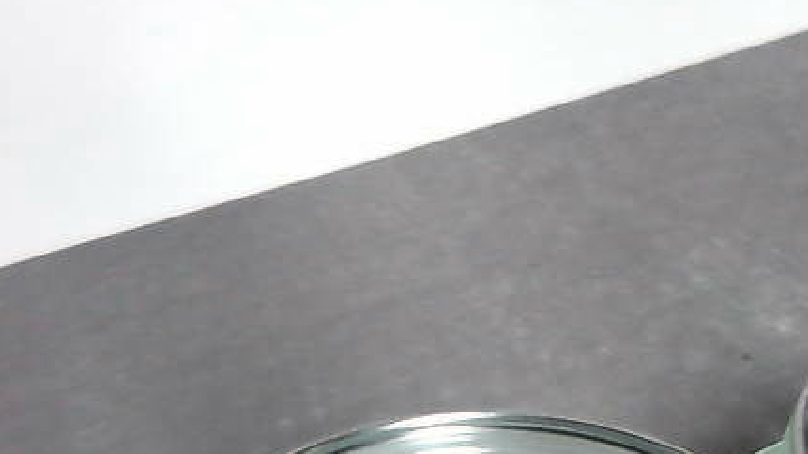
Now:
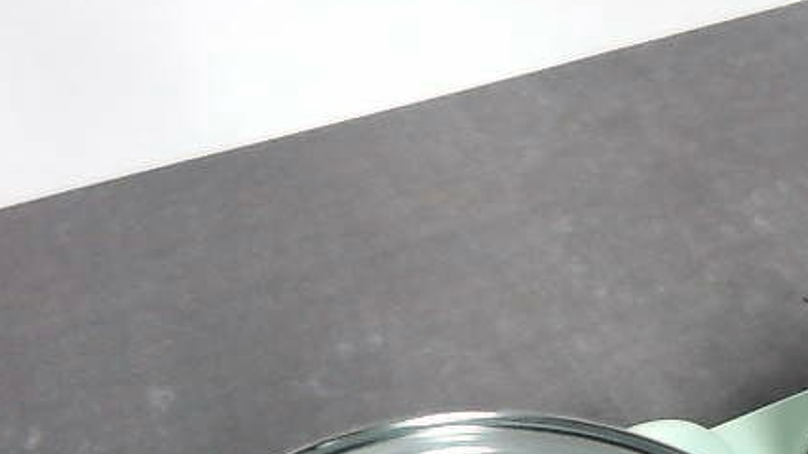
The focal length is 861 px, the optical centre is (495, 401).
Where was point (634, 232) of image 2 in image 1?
[575, 292]
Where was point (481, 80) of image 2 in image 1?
[421, 140]
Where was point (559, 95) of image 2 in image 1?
[499, 154]
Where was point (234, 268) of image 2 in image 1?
[173, 343]
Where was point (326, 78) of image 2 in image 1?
[263, 146]
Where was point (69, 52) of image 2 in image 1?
out of view
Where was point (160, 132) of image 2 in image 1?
[95, 205]
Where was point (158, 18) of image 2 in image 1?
[88, 95]
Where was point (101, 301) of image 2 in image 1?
[35, 382]
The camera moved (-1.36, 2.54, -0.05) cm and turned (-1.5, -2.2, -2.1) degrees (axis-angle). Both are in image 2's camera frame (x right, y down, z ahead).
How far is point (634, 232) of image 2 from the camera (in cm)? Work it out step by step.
In image 1: (575, 292)
Lens distortion: small
Corrected for the turn = (575, 292) rotated by (1.5, 2.2, 2.1) degrees = (613, 272)
Parallax in y = 272 − 232 = 40 px
Pixels from centre = 272 − 401 = -129 px
Depth = (focal length × move down − pixels from centre × move ahead) ÷ parallax = (861 × 2.54 − (-129) × (-0.05)) ÷ 40 = (2186.94 − 6.45) ÷ 40 = 2180.49 ÷ 40 = 54.5 cm
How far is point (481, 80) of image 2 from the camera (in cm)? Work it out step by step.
In image 1: (421, 140)
Lens distortion: small
Corrected for the turn = (421, 140) rotated by (1.5, 2.2, 2.1) degrees = (464, 114)
Parallax in y = 114 − 80 = 34 px
Pixels from centre = 114 − 401 = -287 px
Depth = (focal length × move down − pixels from centre × move ahead) ÷ parallax = (861 × 2.54 − (-287) × (-0.05)) ÷ 34 = (2186.94 − 14.35) ÷ 34 = 2172.59 ÷ 34 = 63.9 cm
